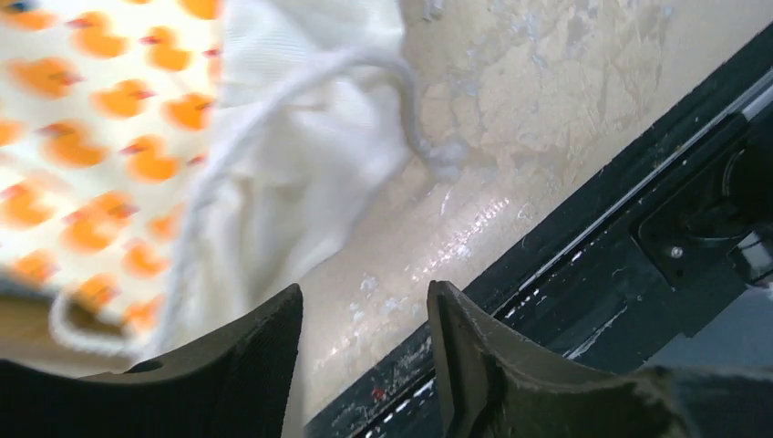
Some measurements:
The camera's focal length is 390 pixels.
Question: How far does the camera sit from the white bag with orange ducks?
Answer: 14.1 cm

